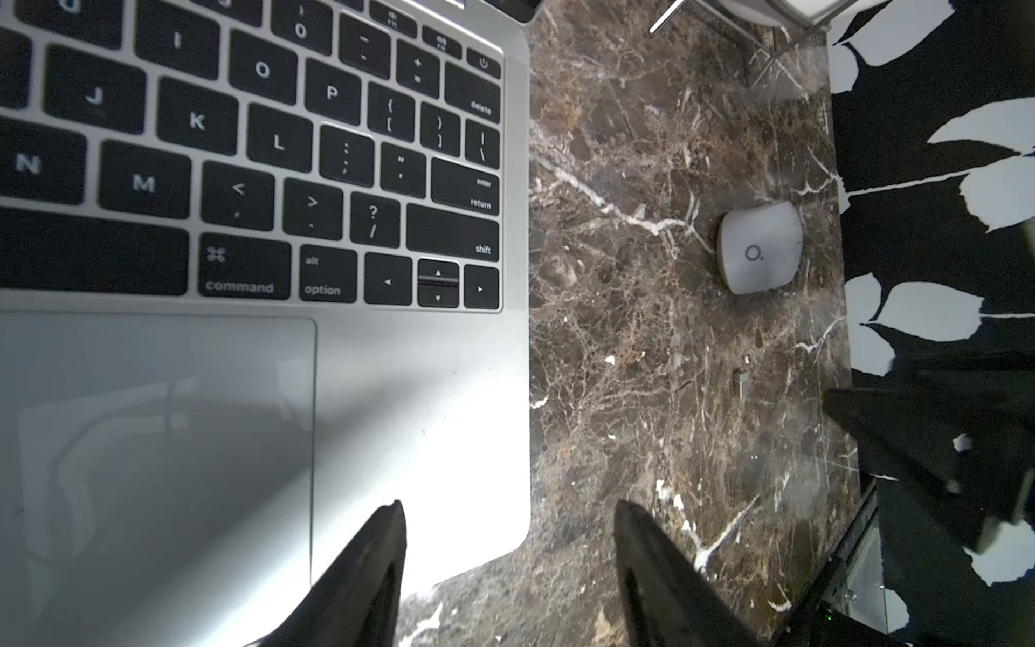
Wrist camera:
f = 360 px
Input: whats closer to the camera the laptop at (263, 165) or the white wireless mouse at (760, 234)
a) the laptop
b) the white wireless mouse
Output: a
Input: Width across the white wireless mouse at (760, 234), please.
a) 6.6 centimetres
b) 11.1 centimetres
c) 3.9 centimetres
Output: a
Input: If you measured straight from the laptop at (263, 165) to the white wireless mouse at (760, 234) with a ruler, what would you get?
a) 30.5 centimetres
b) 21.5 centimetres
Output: a
